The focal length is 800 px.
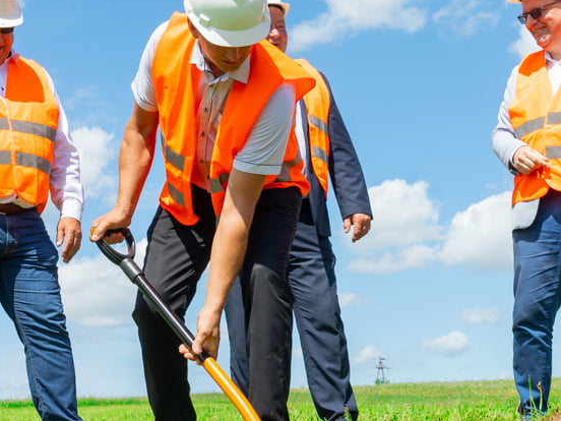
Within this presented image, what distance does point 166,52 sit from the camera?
3.46m

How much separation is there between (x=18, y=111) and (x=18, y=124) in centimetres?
8

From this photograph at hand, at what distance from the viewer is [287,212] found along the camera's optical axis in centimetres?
362

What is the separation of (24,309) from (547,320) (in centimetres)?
298

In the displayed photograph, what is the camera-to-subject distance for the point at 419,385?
14360mm

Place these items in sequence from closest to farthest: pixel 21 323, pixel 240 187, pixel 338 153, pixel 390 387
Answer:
pixel 240 187
pixel 21 323
pixel 338 153
pixel 390 387

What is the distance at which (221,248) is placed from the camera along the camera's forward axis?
11.1 feet

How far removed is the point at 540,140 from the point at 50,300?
2.98 metres

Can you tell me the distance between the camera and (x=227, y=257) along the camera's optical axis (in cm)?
338

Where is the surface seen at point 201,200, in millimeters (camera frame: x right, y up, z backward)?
(-365, 45, -3721)

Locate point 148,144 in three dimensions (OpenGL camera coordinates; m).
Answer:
(-0.63, 0.31, -3.85)

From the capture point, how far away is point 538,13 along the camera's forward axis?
4835 millimetres

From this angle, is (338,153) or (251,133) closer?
(251,133)

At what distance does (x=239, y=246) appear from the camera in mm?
3395

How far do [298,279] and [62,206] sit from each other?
56.5 inches

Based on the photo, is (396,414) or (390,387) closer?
(396,414)

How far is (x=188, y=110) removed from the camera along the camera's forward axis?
11.2ft

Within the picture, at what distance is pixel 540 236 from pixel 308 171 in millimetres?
1433

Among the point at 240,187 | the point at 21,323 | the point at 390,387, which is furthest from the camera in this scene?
the point at 390,387

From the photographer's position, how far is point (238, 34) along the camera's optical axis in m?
3.05

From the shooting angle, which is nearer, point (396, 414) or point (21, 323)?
point (21, 323)

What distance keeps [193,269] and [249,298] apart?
0.34 m

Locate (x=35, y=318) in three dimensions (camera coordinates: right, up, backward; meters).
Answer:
(-1.34, -0.59, -4.39)
